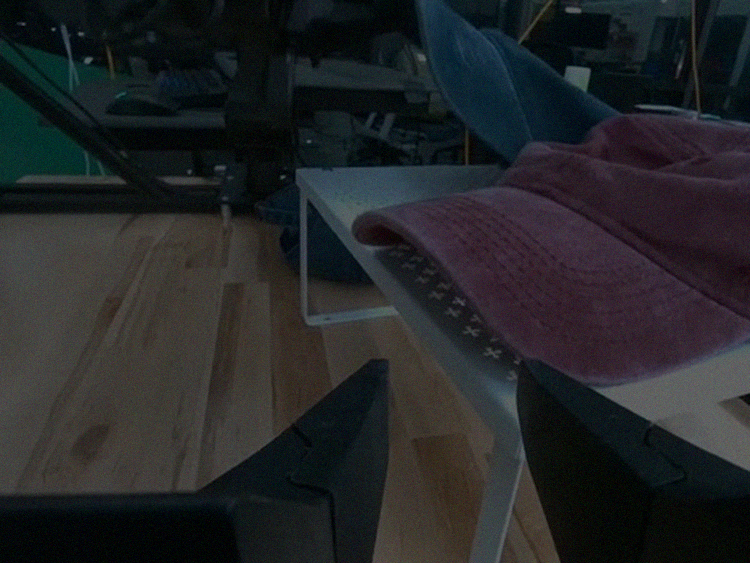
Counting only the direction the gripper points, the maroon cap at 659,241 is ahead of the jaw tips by 0.10 metres.
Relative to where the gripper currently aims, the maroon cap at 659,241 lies 0.09 metres to the right and 0.00 metres up.
